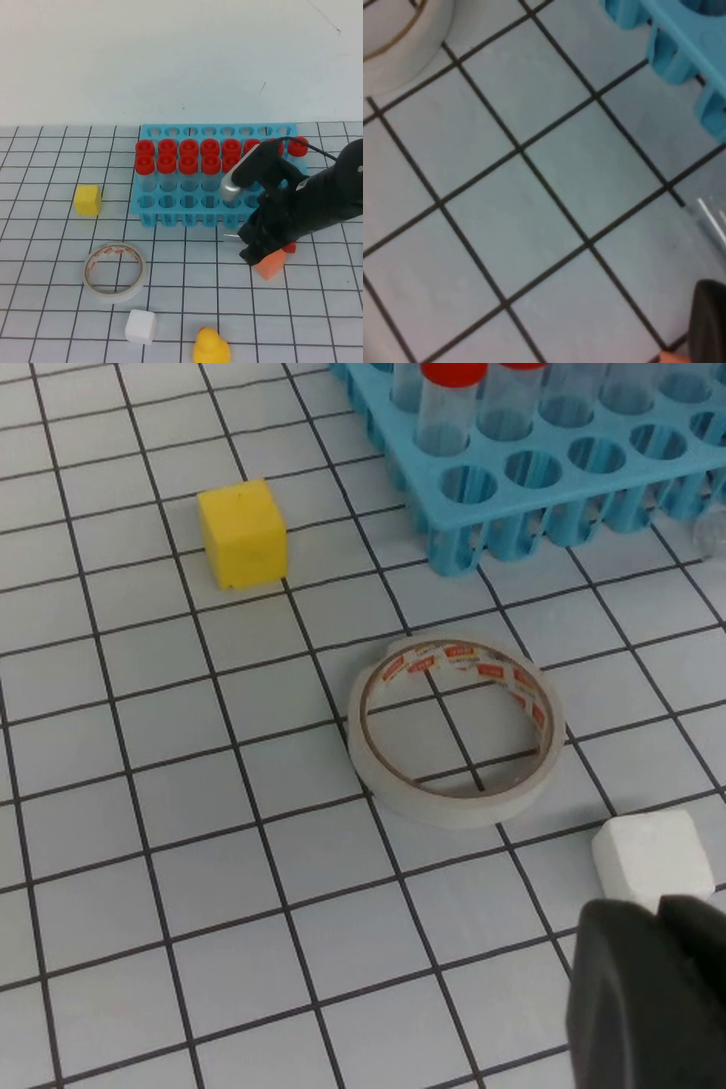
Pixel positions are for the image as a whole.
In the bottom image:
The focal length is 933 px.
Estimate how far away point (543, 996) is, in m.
0.358
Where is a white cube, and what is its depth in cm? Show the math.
Pixel: (652, 852)
Edge pixels: (598, 873), (702, 847)
Size in the image = sqrt((702 - 598)^2 + (873 - 847)^2) = 107 px
True size: about 4.1 cm
Depth = focal length * true size / size in the image = 933 * 4.1 / 107 = 35.8 cm
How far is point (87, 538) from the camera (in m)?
0.502
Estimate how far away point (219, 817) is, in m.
0.404
